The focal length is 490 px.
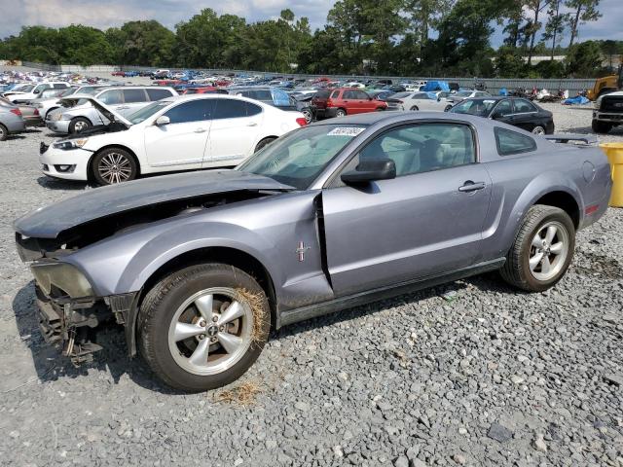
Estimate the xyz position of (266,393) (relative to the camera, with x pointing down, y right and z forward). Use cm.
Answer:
(95, -27, 288)

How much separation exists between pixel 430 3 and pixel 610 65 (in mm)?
31488

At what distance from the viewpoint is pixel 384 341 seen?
3.41 m

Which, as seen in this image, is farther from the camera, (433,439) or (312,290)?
(312,290)

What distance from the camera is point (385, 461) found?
2.34 metres

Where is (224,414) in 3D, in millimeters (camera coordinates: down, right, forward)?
(1006, -483, 2691)

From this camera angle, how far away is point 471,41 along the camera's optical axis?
6744 centimetres

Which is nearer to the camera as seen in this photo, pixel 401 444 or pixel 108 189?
pixel 401 444

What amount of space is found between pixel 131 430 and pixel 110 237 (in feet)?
3.45

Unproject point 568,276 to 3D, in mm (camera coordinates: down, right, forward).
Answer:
(398, 2363, 4457)

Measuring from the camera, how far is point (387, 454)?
2.38m

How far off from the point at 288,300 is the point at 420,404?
0.98 metres

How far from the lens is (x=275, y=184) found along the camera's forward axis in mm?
3244

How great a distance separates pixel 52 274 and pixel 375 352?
6.72ft

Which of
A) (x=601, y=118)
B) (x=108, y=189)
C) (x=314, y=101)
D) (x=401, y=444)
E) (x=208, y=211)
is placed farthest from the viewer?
(x=314, y=101)

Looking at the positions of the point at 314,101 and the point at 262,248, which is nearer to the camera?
the point at 262,248

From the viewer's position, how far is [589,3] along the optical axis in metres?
60.3

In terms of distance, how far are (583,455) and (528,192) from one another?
207cm

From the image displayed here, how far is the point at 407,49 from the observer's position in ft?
243

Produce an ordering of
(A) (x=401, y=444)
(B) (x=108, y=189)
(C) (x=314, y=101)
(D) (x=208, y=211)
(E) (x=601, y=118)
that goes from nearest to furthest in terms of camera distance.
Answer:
(A) (x=401, y=444), (D) (x=208, y=211), (B) (x=108, y=189), (E) (x=601, y=118), (C) (x=314, y=101)

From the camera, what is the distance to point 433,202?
3393mm

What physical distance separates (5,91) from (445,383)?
3487 cm

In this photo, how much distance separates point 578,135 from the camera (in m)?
5.20
